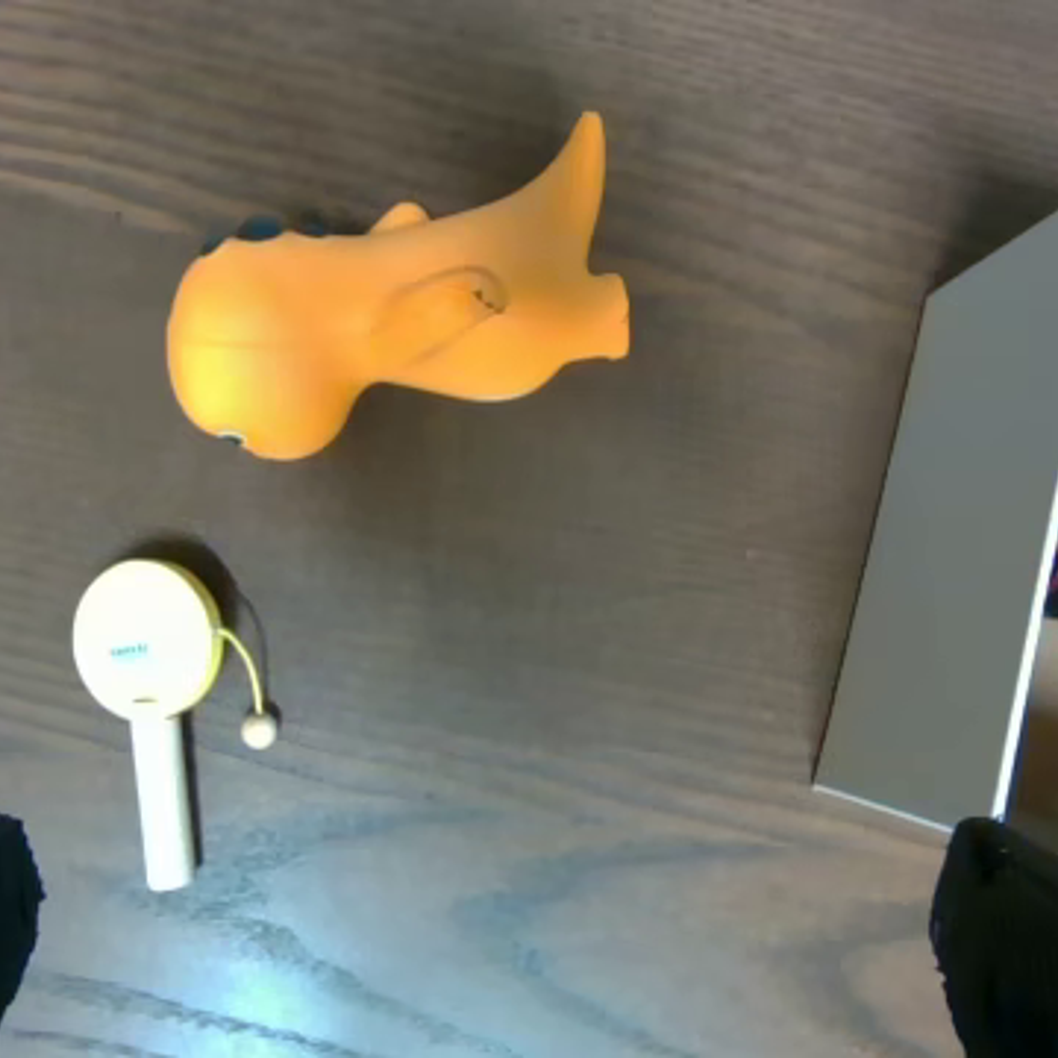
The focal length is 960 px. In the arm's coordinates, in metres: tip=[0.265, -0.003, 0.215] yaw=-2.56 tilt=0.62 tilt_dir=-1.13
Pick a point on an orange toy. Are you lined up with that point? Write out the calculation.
Orange toy: at (448, 307)
Spot straight below the gripper: (399, 734)
Offset right in the picture ≈ 0.008 m
Offset up in the picture ≈ 0.118 m
Picture right, in the arm's axes = (cos(yaw), sin(yaw)) = (cos(-2.56), sin(-2.56)) = (-0.836, -0.549)
Picture up, in the arm's axes = (-sin(yaw), cos(yaw)) = (0.549, -0.836)
Move = offset right × picture right + offset up × picture up = 0.008 × (-0.836, -0.549) + 0.118 × (0.549, -0.836) = (0.058, -0.103) m
Goal = tip + move = (0.265, -0.003) + (0.058, -0.103) = (0.323, -0.106) m
Distance to move = √(0.058² + (-0.103)²) = 0.118 m
Lined up (within 0.02 m)? 0.118 ≥ 0.02, so no
